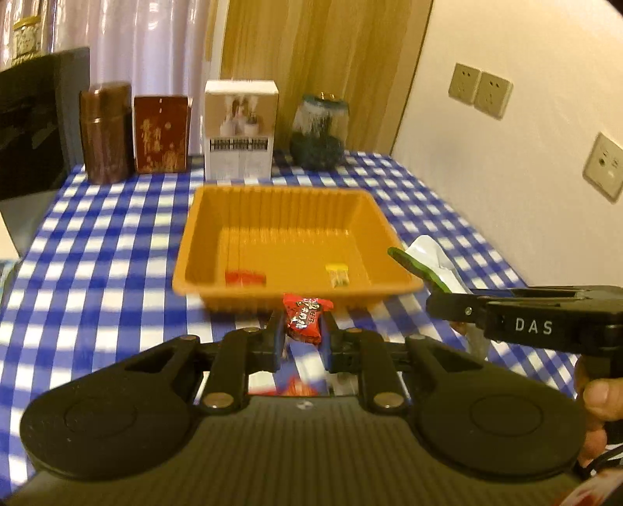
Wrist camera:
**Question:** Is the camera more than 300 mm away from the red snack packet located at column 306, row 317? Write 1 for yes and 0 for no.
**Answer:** 0

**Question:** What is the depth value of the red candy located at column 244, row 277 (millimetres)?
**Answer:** Depth: 356 mm.

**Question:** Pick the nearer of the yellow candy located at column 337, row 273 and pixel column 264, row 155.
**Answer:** Looks like the yellow candy located at column 337, row 273.

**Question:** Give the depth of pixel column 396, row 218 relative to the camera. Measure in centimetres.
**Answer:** Roughly 54.6 cm from the viewpoint.

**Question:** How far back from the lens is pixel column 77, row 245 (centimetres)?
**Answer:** Approximately 34.3 cm.

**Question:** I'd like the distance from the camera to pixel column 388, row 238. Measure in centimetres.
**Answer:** Roughly 38.2 cm.

